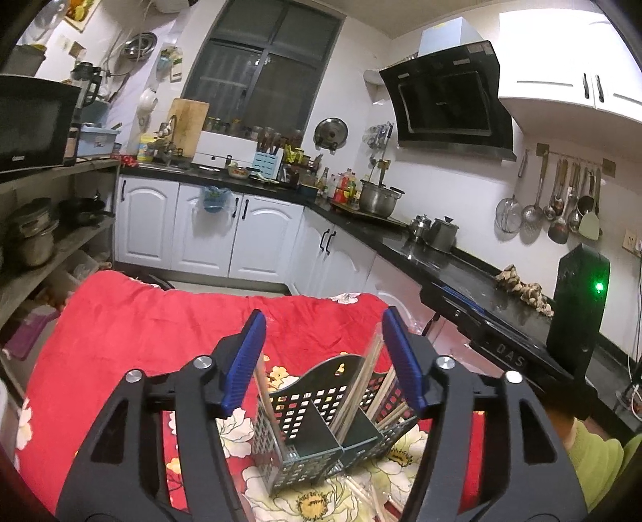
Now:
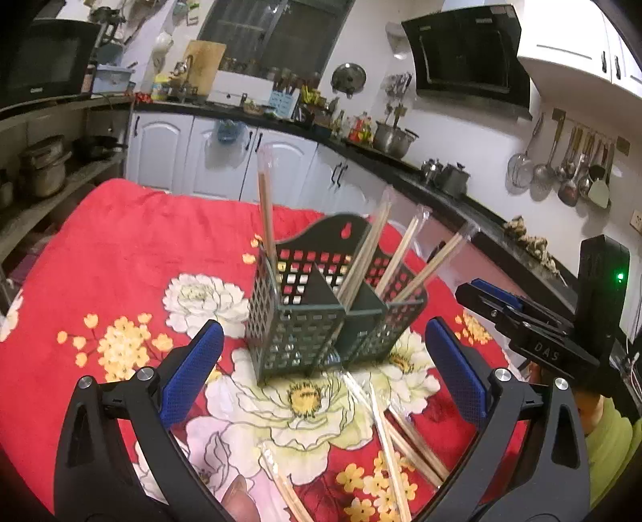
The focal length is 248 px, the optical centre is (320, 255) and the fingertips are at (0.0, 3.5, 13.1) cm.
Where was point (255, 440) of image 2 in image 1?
out of view
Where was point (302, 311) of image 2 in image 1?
[304, 459]
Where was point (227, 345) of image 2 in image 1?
[237, 465]
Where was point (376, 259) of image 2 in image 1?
[370, 380]
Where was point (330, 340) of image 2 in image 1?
[330, 464]
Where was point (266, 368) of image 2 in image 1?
[276, 486]
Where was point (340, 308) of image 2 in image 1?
[338, 449]
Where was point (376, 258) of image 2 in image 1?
[370, 380]
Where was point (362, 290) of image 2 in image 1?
[357, 417]
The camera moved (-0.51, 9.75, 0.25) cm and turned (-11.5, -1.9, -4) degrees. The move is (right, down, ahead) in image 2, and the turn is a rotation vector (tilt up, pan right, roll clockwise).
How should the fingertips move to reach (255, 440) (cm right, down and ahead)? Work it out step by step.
Match in image 1: out of view, so can't triangulate
Estimated depth ~ 16.7 cm
Right of the camera ~ -5.7 cm
Down from the camera ~ 16.3 cm
Offset = (right, down, depth) - fingertips = (-5.7, 16.3, 16.7) - (0.0, 3.5, 13.1) = (-5.7, 12.8, 3.6) cm
If I closed now, would that point be between the fingertips? no
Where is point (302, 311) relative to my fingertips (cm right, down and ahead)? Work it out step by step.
Match in image 1: (304, 459)
Lens distortion: too large to triangulate
Estimated depth ~ 19.1 cm
Right of the camera = (x - centre x) * depth / focal length = (302 - 320) * 19.1 / 248 = -1.4 cm
Down from the camera = (y - centre y) * depth / focal length = (311 - 255) * 19.1 / 248 = 4.3 cm
Offset = (right, down, depth) - fingertips = (-1.4, 4.3, 19.1) - (0.0, 3.5, 13.1) = (-1.4, 0.8, 6.0) cm
If I closed now, would that point be between the fingertips? no
